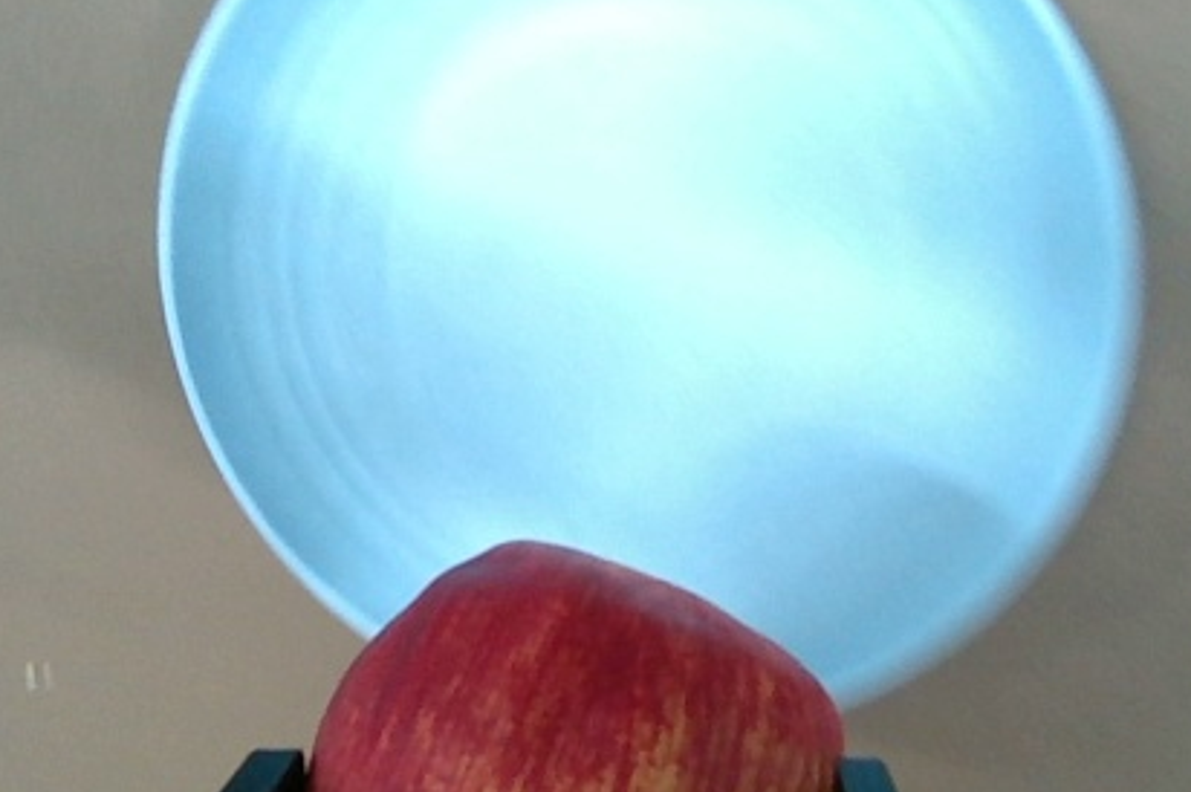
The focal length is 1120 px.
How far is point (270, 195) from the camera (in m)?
0.244
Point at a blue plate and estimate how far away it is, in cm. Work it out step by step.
Pixel: (648, 203)
Edges: (165, 154), (1138, 295)
Size in the image = √((1138 - 165)² + (295 - 154)²) = 983 px
Actual size ≈ 19.8 cm
Distance = focal length · actual size / size in the image = 1120 · 19.8 / 983 = 22.6 cm
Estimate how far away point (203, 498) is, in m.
0.290
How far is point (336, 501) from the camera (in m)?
0.269
